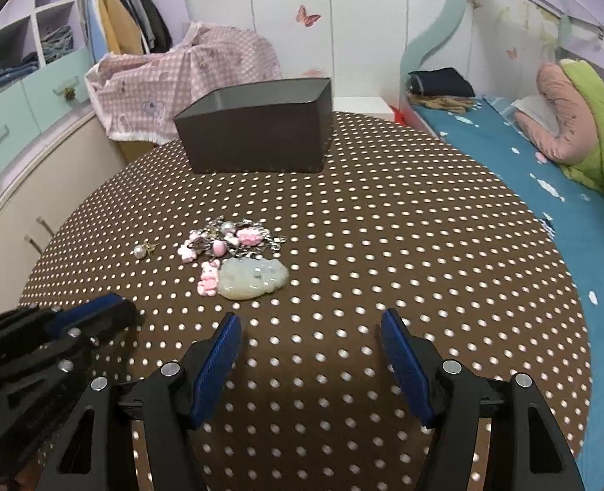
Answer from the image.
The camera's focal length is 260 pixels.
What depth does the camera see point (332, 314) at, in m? 0.140 m
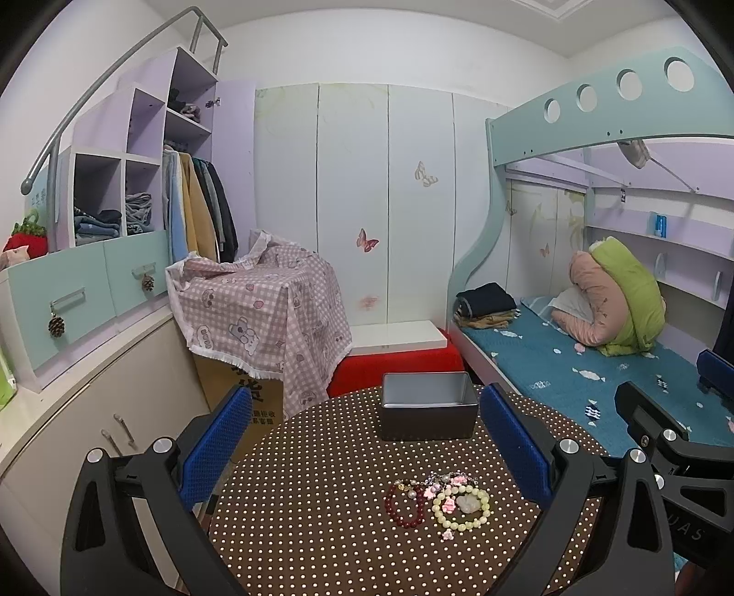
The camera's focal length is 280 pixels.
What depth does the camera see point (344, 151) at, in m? 1.416 m
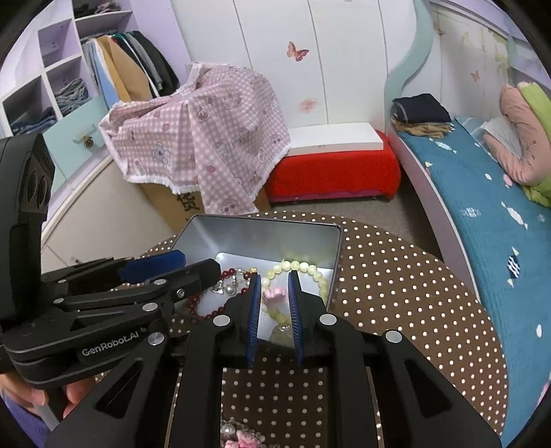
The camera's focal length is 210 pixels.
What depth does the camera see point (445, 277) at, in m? 0.158 m
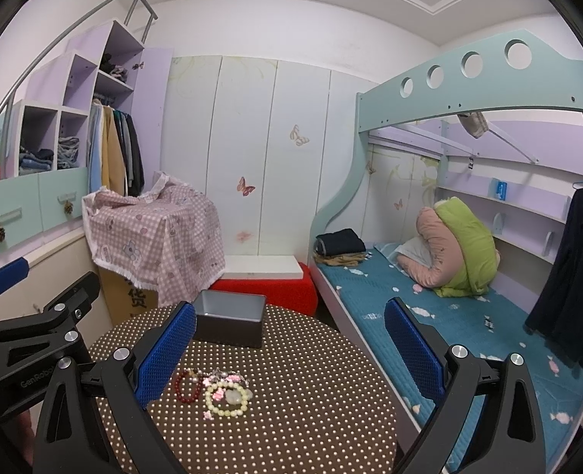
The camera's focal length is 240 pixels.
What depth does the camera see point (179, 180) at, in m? 1.444 m
